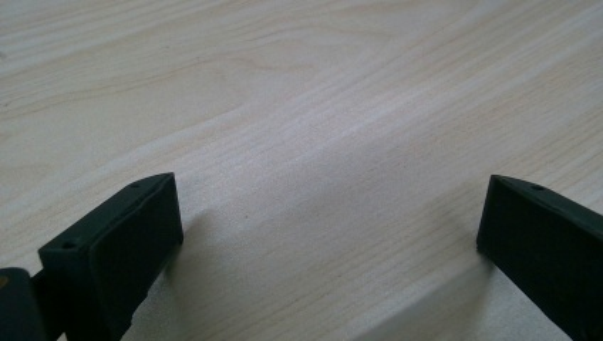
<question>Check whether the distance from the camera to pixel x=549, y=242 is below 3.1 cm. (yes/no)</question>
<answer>no</answer>
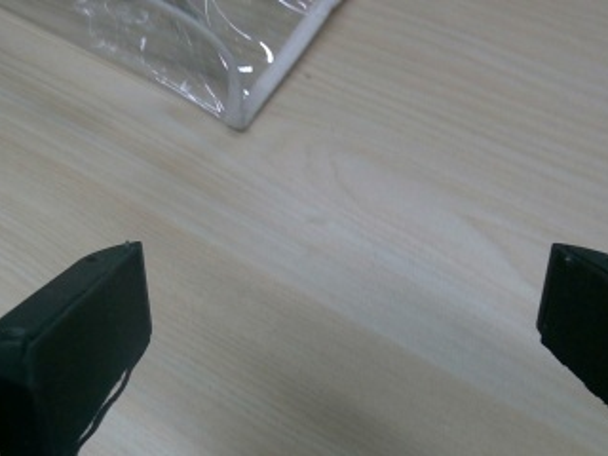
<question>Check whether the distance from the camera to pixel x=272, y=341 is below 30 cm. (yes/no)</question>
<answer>yes</answer>
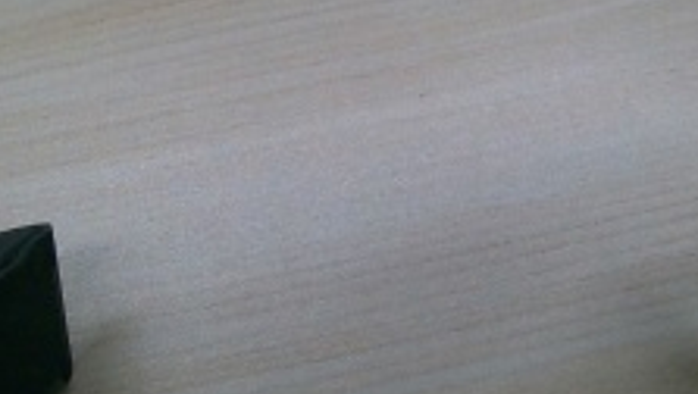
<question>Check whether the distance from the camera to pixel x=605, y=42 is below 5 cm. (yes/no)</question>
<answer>no</answer>
